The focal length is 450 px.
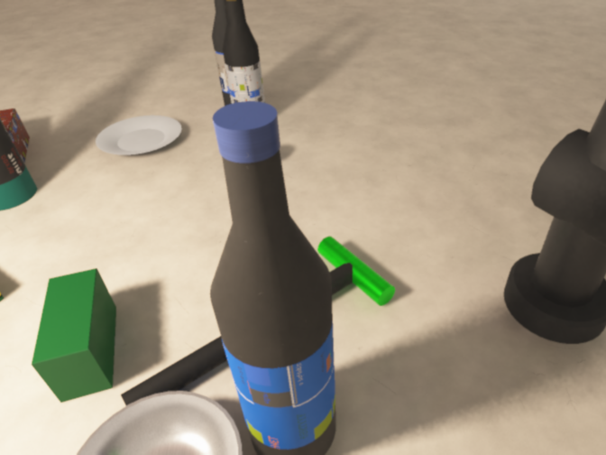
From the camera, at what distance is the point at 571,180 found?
1.220ft

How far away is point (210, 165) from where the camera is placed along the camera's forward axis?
0.757 metres

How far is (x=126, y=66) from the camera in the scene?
112.0 cm

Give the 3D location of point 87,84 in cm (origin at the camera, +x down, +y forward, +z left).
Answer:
(-31.4, 104.3, 46.9)

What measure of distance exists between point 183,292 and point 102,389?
0.133m

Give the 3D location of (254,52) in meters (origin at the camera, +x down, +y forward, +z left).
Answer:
(-0.292, 0.769, 0.079)

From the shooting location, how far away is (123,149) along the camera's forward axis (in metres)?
0.804

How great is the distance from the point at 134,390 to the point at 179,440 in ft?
0.197

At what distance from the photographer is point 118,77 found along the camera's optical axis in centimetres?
106.9

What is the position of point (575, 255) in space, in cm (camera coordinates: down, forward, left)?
(2.6, 40.4, -25.5)

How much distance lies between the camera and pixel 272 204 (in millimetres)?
235

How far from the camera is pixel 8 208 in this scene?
694 millimetres

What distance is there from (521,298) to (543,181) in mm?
133

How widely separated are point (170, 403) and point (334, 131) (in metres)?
0.558

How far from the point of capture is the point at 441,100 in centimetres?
90.2

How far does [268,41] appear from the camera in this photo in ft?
3.999
